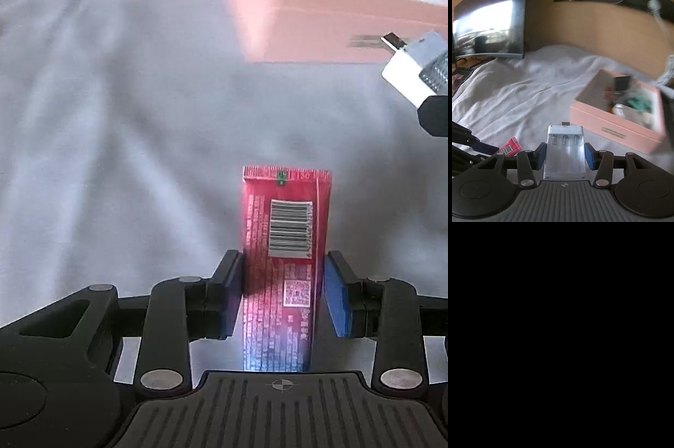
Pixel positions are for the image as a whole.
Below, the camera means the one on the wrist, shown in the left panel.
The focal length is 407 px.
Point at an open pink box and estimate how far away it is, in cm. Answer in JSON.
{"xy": [334, 22], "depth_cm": 26.4}
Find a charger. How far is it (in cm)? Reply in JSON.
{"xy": [438, 76], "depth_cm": 16.8}
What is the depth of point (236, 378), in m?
0.063
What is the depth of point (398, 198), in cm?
23.8
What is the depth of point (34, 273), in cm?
15.5
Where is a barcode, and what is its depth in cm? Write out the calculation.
Location: (283, 239)
Edges: (289, 257), (292, 201)
Apparent size = √((292 − 289)² + (257 − 201)²) = 56 px
Actual size ≈ 2.0 cm
Depth = focal length × actual size ÷ apparent size = 407 × 2.0 ÷ 56 = 14.5 cm
